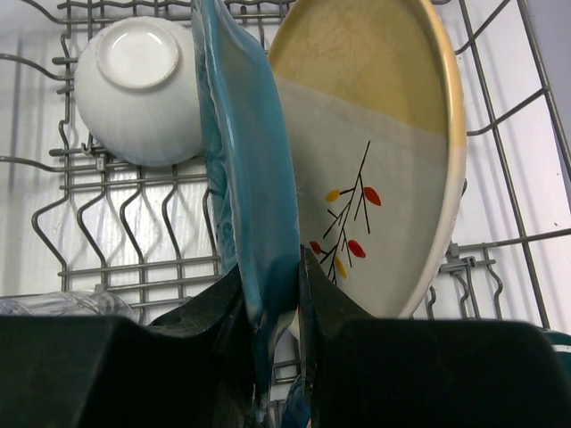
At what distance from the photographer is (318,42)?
7.85 inches

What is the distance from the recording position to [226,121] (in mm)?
91

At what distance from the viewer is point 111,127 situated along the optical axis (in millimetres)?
250

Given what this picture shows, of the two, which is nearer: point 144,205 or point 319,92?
point 319,92

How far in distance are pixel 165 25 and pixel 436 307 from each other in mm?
306

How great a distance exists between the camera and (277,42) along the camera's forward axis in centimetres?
24.0

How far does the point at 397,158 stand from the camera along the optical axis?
0.144m

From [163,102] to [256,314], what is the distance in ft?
0.642

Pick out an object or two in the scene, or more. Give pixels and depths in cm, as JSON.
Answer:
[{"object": "plate", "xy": [250, 169], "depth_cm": 9.7}]

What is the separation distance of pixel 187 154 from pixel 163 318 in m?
0.226

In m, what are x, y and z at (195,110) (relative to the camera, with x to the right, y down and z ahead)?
(-0.071, -0.075, 0.256)

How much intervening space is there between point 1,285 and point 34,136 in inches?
4.91

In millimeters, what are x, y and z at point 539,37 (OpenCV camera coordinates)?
(262, -186, 368)

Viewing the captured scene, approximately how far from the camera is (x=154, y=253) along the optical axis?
28.4 cm

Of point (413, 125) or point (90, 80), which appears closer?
point (413, 125)

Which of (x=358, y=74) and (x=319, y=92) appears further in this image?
(x=319, y=92)

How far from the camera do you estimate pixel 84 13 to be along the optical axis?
1.064ft

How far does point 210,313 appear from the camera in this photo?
79 millimetres
